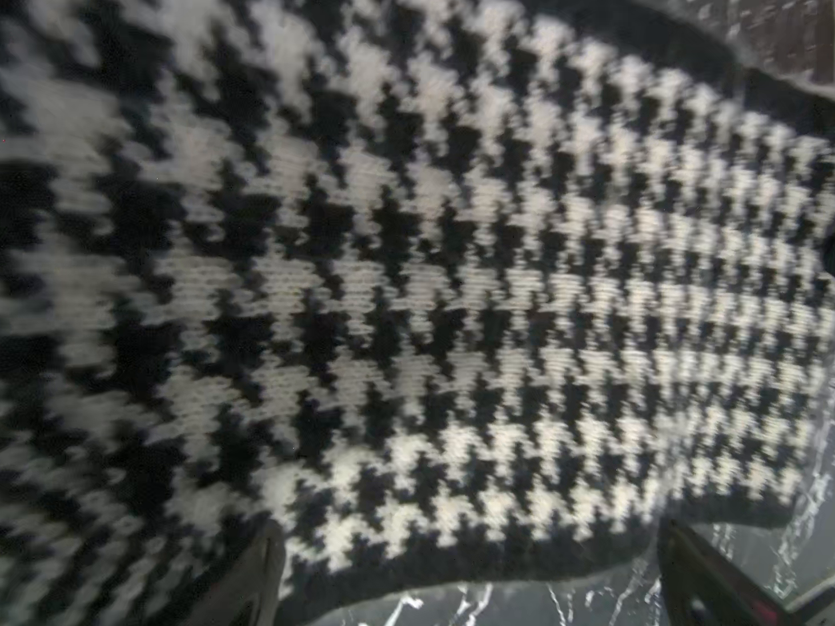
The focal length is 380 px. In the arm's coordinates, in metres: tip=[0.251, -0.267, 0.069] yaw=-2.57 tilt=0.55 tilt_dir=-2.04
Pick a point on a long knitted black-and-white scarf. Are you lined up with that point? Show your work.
Long knitted black-and-white scarf: at (380, 266)
Spot straight below the gripper: (412, 450)
Error right in the image ≈ -0.008 m
Error up in the image ≈ 0.061 m
Image right, in the arm's axes = (cos(yaw), sin(yaw)) = (cos(-2.57), sin(-2.57)) = (-0.841, -0.541)
Image up, in the arm's axes = (-sin(yaw), cos(yaw)) = (0.541, -0.841)
Move = error right * image right + error up * image up = -0.008 * (-0.841, -0.541) + 0.061 * (0.541, -0.841) = (0.040, -0.047) m
New position = tip + move = (0.251, -0.267) + (0.040, -0.047) = (0.291, -0.314) m
Distance to move = sqrt(0.040^2 + (-0.047)^2) = 0.062 m
Lined up (within 0.02 m)? 0.062 >= 0.02, so no
